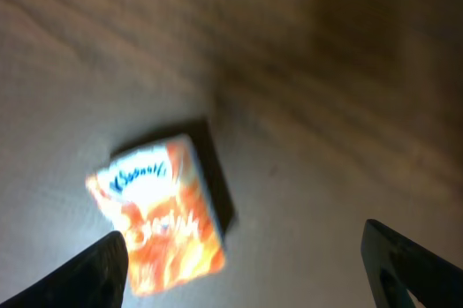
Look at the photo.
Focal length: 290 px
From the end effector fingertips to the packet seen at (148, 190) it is 6.6 centimetres.
